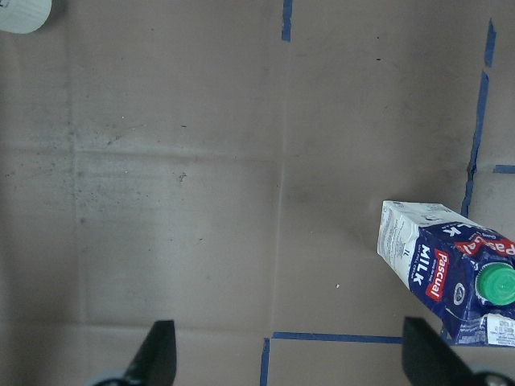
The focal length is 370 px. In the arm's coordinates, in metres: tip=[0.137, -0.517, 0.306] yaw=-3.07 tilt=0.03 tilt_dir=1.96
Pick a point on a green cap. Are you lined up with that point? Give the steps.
Green cap: pixel (496, 277)
Where the gripper would land: (268, 208)
Gap right in the picture ≈ 0.167 m
Gap up in the picture ≈ -0.024 m
Picture right, in the arm's axes = (cos(yaw), sin(yaw)) = (cos(-3.07), sin(-3.07)) = (-0.997, -0.072)
Picture up, in the arm's axes = (-sin(yaw), cos(yaw)) = (0.072, -0.997)
Move = gap right × picture right + gap up × picture up = 0.167 × (-0.997, -0.072) + (-0.024) × (0.072, -0.997) = (-0.168, 0.012) m
Target = tip + move = (0.137, -0.517) + (-0.168, 0.012) = (-0.031, -0.505) m
Length of the move = √((-0.168)² + 0.012²) = 0.168 m
Lined up (within 0.02 m)? 0.168 ≥ 0.02, so no
